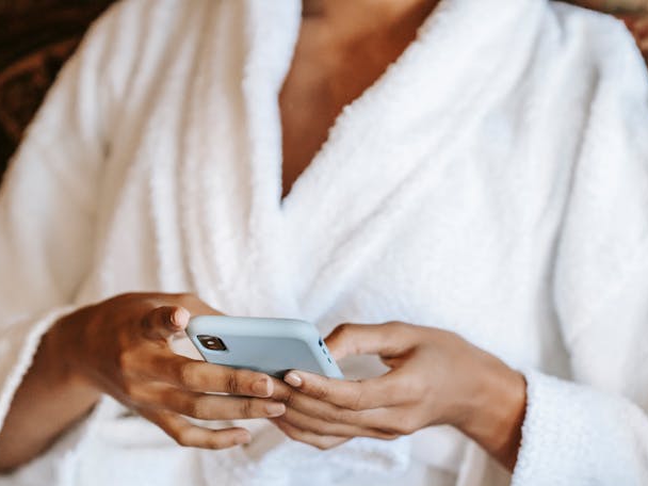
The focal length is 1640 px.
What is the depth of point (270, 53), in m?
1.75
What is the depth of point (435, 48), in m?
1.69
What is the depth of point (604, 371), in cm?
168.8
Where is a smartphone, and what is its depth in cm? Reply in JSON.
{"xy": [262, 344], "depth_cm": 139.6}
